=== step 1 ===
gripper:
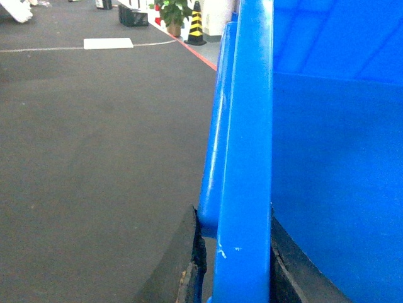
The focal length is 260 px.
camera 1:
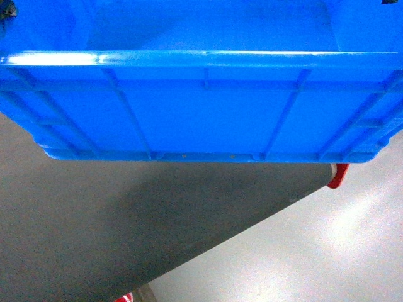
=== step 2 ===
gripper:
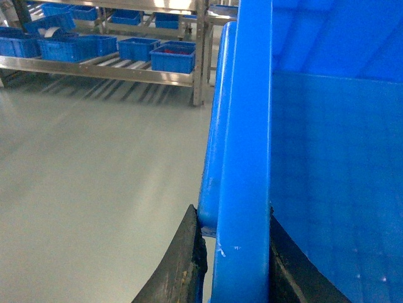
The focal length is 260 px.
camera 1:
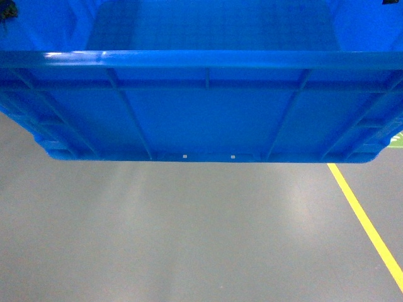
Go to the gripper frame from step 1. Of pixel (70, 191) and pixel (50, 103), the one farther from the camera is pixel (50, 103).
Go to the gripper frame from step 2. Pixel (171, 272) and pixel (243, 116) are 2.1 inches apart.
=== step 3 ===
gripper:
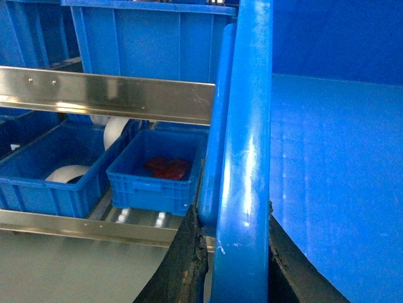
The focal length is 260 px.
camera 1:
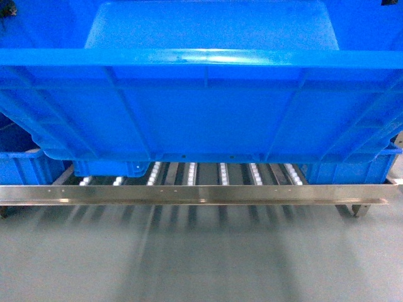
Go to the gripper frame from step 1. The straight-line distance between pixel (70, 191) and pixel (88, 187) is 1.2 inches.
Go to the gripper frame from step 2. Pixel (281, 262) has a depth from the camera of 2.9 inches.
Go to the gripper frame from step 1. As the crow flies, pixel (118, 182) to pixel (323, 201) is 14.4 inches.
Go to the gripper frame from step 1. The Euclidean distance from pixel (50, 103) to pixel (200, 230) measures 32.8 inches.
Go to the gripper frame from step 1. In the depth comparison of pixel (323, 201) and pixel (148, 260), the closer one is pixel (323, 201).
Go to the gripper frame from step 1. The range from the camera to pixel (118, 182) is 18.9 inches.
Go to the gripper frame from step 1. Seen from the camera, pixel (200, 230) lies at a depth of 3.3 inches.
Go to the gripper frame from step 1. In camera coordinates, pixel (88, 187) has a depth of 18.3 inches.
